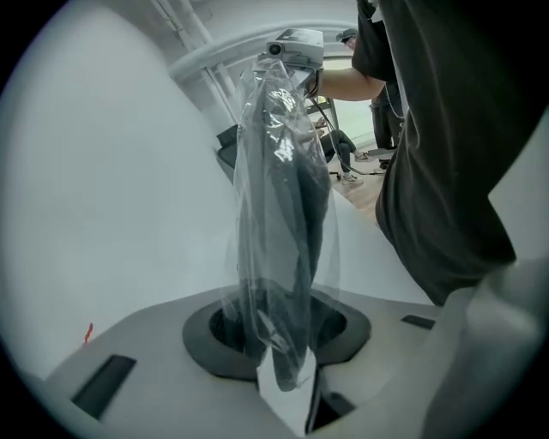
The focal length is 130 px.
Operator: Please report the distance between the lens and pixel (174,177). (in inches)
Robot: Pixel (174,177) sits about 19.6 inches away.
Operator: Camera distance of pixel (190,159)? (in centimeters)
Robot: Estimated at 69.8 centimeters.
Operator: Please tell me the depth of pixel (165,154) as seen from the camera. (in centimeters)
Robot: It's about 47.6 centimeters away.
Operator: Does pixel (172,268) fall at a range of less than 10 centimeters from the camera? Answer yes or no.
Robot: no
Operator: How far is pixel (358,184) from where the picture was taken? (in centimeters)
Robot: It's about 146.3 centimeters away.
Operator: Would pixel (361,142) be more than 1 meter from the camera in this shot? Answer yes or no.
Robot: yes
